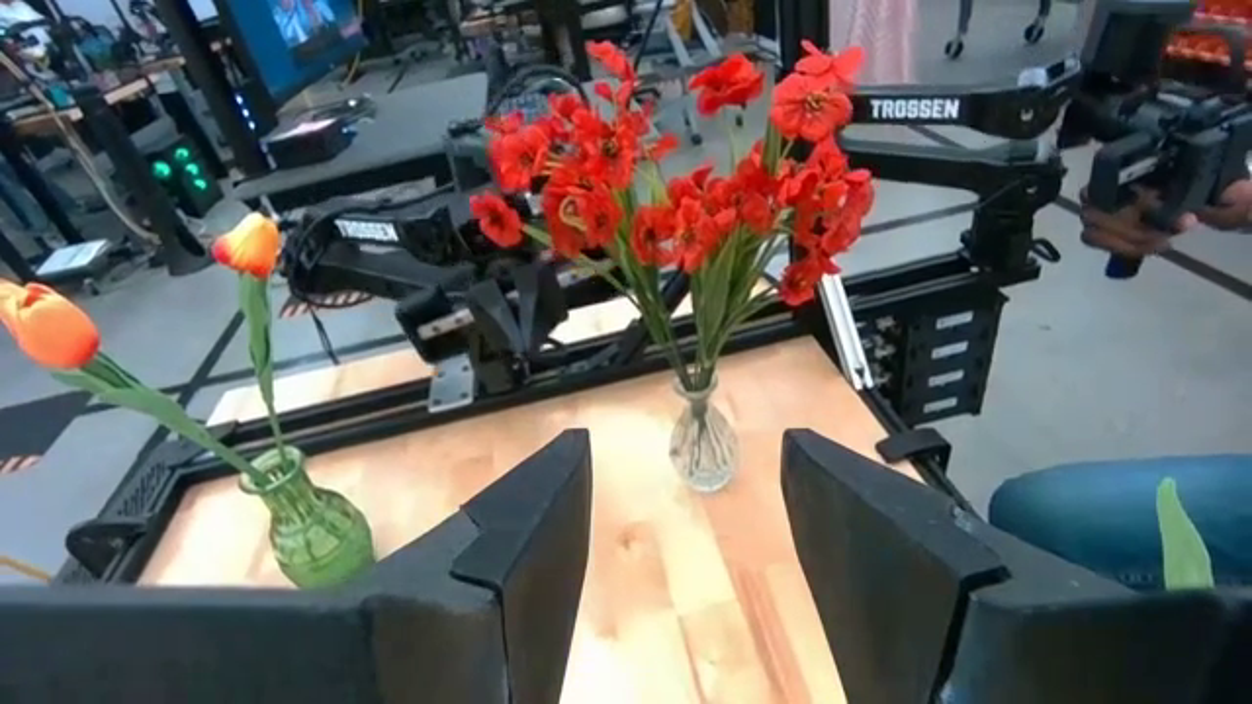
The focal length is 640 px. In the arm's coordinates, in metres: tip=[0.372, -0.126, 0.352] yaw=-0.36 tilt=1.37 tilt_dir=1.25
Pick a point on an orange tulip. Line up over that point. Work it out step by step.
Orange tulip: pixel (249, 245)
Going straight down, the gripper lands: below the image
Error right in the image ≈ -0.271 m
Error up in the image ≈ 0.304 m
Image right, in the arm's axes = (cos(yaw), sin(yaw)) = (cos(-0.36), sin(-0.36)) = (0.936, -0.352)
Image up, in the arm's axes = (-sin(yaw), cos(yaw)) = (0.352, 0.936)
Move = error right × image right + error up × image up = -0.271 × (0.936, -0.352) + 0.304 × (0.352, 0.936) = (-0.147, 0.380) m
Target = tip + move = (0.372, -0.126) + (-0.147, 0.380) = (0.225, 0.254) m
Length of the move = √((-0.147)² + 0.380²) = 0.407 m
Lined up before moving (within 0.02 m)? 0.407 ≥ 0.02, so no
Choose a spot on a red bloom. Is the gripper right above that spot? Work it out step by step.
Red bloom: pixel (728, 85)
Going straight down, the gripper lands: below the image
Error right in the image ≈ 0.044 m
Error up in the image ≈ 0.285 m
Image right, in the arm's axes = (cos(yaw), sin(yaw)) = (cos(-0.36), sin(-0.36)) = (0.936, -0.352)
Image up, in the arm's axes = (-sin(yaw), cos(yaw)) = (0.352, 0.936)
Move = error right × image right + error up × image up = 0.044 × (0.936, -0.352) + 0.285 × (0.352, 0.936) = (0.142, 0.251) m
Target = tip + move = (0.372, -0.126) + (0.142, 0.251) = (0.514, 0.125) m
Length of the move = √(0.142² + 0.251²) = 0.288 m
Lined up (within 0.02 m)? 0.288 ≥ 0.02, so no
